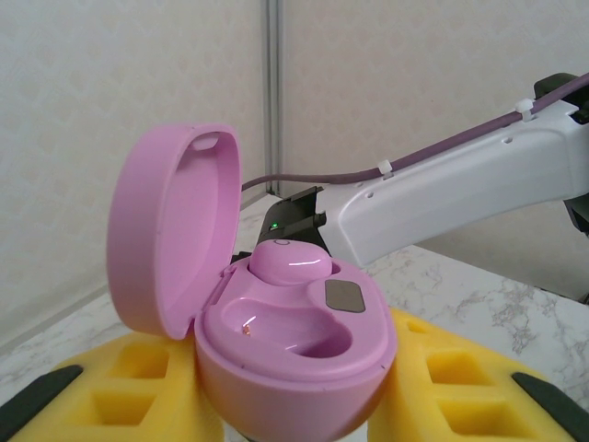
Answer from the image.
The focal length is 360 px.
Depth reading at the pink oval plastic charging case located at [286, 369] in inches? 2.1 inches
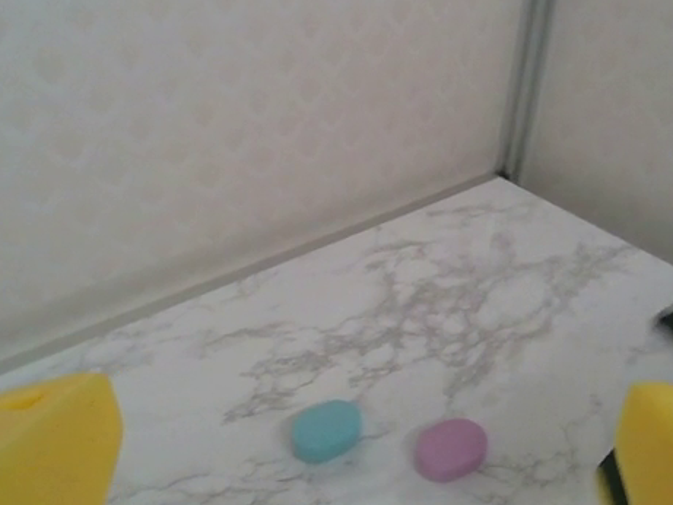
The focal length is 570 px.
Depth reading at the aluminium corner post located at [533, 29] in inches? 31.1 inches
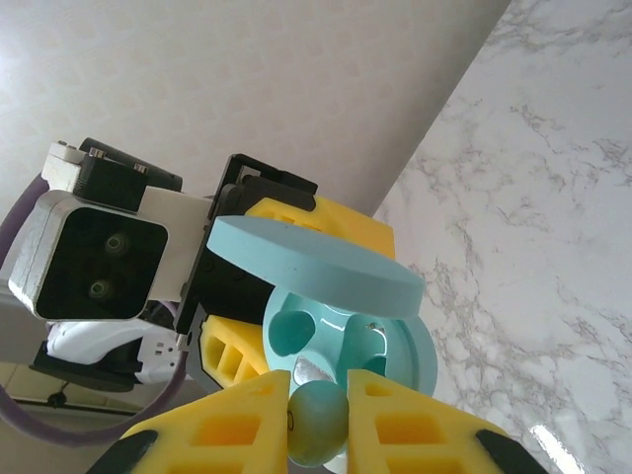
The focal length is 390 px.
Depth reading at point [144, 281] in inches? 6.0 inches
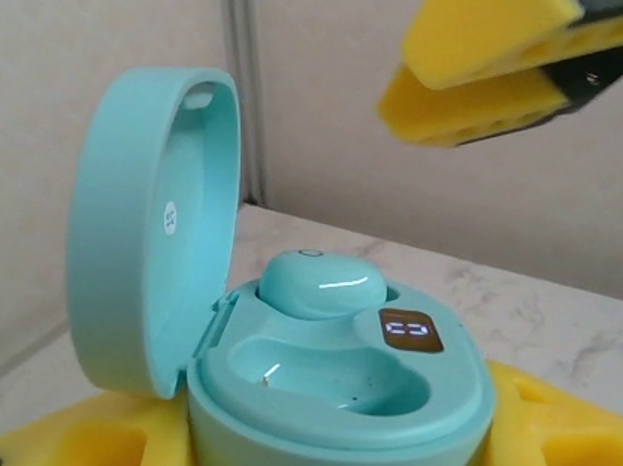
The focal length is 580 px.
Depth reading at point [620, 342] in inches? 23.9 inches
